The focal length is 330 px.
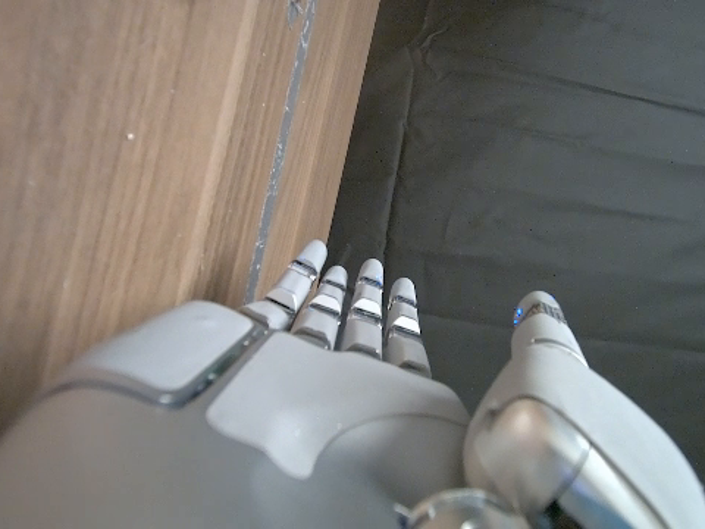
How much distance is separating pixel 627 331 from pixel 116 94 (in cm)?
67.2

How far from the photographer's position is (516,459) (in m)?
0.047

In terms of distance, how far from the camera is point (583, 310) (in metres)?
0.495

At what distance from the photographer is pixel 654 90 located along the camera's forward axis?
0.487 m

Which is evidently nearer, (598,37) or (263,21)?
(263,21)

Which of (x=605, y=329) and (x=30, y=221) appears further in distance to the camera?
(x=605, y=329)

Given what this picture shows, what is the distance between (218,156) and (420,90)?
1.424ft

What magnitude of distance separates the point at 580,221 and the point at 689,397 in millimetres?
343

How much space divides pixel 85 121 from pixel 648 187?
68.9 centimetres

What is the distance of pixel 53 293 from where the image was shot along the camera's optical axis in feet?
0.366

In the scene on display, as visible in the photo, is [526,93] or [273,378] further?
[526,93]

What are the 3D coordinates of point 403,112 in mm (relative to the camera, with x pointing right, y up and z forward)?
(83, 223, 520)

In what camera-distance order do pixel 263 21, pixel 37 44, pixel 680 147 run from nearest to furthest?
pixel 37 44
pixel 263 21
pixel 680 147

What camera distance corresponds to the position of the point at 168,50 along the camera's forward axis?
0.134m

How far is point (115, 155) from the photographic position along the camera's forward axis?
4.79 inches

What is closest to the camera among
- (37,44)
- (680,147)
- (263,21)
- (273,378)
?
(273,378)

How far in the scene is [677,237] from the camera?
0.483 meters

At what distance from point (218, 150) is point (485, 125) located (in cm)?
46.1

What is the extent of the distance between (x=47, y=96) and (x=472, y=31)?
581 millimetres

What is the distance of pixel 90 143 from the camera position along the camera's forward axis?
0.112 meters

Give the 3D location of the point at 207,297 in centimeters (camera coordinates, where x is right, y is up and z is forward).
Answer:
(-8.1, -1.8, 20.1)

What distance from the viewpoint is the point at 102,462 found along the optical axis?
51mm

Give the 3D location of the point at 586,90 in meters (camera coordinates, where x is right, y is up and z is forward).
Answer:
(0.384, 0.264, 0.496)
